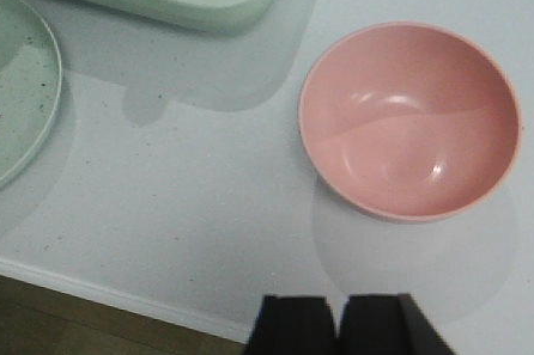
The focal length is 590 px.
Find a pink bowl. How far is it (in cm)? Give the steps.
Location: (408, 114)
Edge pixels: (355, 32), (461, 208)
Size in the image = √((461 − 355)² + (208 − 32)²) = 205 px
Actual size ≈ 13.3 cm
Depth = focal length × actual size ÷ size in the image = 590 × 13.3 ÷ 205 = 38.3 cm
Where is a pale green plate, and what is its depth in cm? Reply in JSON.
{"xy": [4, 62], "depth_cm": 42.0}
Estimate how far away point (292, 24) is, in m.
0.448
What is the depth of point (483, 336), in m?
0.364
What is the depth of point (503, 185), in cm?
40.2
